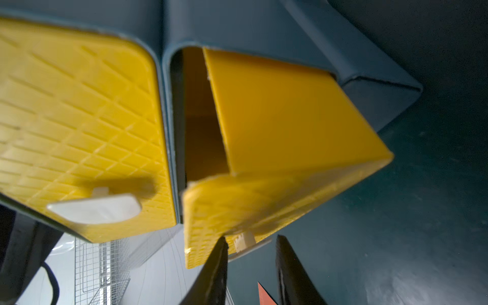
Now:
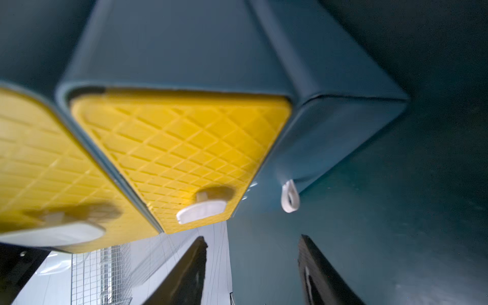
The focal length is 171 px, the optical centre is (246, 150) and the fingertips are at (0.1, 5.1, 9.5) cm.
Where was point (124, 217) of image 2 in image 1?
[156, 199]
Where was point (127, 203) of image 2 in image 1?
[167, 180]
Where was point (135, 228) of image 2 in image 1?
[158, 215]
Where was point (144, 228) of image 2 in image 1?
[166, 215]
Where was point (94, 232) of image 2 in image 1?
[133, 209]
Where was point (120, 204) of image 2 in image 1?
[159, 182]
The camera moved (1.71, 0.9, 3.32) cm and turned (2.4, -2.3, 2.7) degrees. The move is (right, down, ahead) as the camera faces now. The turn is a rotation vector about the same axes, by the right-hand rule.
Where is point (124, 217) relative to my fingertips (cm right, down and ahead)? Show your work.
Same point in image 1: (156, 199)
Lens distortion: small
Without the rotation = (156, 199) rotated by (-2.4, 2.3, -2.7) degrees = (166, 210)
Disparity in x = 166 - 124 = 42 px
Pixels from centre = 166 - 246 = -80 px
Depth = (focal length * move right - pixels from centre * move ahead) / disparity = (171 * 1.71 - (-80) * 3.32) / 42 = (292.41 - (-265.6)) / 42 = 558.01 / 42 = 13.3 cm
Right of the camera: about -9.5 cm
Down from the camera: about 4.9 cm
From the fingertips = (right, down, depth) - fingertips = (-9.5, 4.9, 13.3) - (0.1, 5.1, 9.5) = (-9.6, -0.2, 3.8) cm
Between the fingers? no
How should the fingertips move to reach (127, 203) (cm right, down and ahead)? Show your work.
Same point in image 1: (167, 180)
Lens distortion: small
Without the rotation = (167, 180) rotated by (-2.4, 2.3, -2.7) degrees = (176, 190)
Disparity in x = 176 - 127 = 49 px
Pixels from centre = 176 - 246 = -70 px
Depth = (focal length * move right - pixels from centre * move ahead) / disparity = (171 * 1.71 - (-70) * 3.32) / 49 = (292.41 - (-232.4)) / 49 = 524.81 / 49 = 10.7 cm
Right of the camera: about -7.4 cm
Down from the camera: about 3.1 cm
From the fingertips = (right, down, depth) - fingertips = (-7.4, 3.1, 10.7) - (0.1, 5.1, 9.5) = (-7.5, -2.0, 1.2) cm
Between the fingers? no
